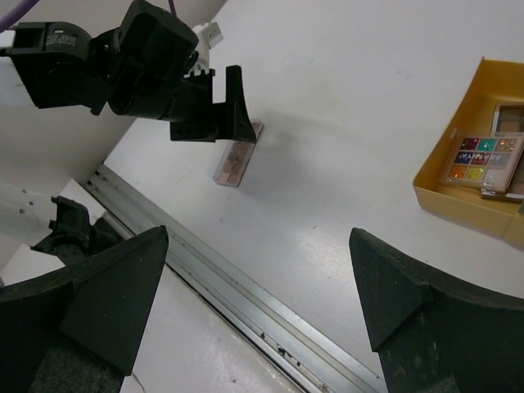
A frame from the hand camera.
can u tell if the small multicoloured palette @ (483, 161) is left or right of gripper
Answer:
Right
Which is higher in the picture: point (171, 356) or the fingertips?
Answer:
The fingertips
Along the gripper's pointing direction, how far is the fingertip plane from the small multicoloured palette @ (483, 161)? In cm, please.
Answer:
18.4 cm
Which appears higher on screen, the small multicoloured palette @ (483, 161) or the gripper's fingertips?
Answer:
The small multicoloured palette @ (483, 161)
